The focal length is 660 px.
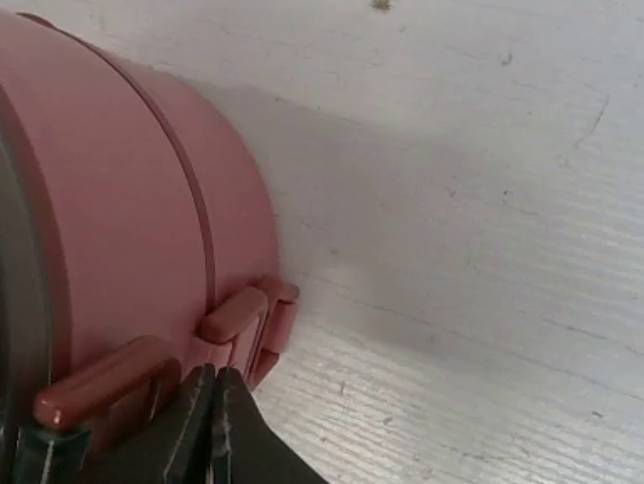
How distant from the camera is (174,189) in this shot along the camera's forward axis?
0.526 feet

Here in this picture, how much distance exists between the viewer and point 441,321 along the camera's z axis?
224 millimetres

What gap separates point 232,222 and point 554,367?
0.371 ft

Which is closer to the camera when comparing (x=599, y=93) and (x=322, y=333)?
(x=599, y=93)

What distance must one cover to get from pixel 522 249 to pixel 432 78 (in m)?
0.062

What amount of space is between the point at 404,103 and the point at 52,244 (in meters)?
0.141

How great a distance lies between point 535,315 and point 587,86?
0.071 metres

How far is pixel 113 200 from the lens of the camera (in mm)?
132

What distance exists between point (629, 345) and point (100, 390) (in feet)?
0.561

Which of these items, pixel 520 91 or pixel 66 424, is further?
pixel 520 91

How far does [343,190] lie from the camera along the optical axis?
0.230 m

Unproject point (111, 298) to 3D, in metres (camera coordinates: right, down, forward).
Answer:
(-0.041, 0.011, 0.124)

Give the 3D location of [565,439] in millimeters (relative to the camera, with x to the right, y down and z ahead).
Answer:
(79, 64, 218)

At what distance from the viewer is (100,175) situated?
0.131 m

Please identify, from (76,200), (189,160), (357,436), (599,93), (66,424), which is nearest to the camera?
(66,424)

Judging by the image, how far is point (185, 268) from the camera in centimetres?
15.5

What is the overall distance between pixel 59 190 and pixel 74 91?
3.1 cm

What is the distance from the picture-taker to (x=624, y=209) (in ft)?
0.695

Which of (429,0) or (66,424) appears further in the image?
(429,0)

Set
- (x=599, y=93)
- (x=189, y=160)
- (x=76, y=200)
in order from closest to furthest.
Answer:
1. (x=76, y=200)
2. (x=189, y=160)
3. (x=599, y=93)

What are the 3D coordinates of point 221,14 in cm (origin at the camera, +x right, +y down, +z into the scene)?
(-3.6, -7.9, 23.6)

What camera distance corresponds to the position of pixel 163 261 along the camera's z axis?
5.74 inches

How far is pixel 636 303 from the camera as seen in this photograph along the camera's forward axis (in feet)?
0.696
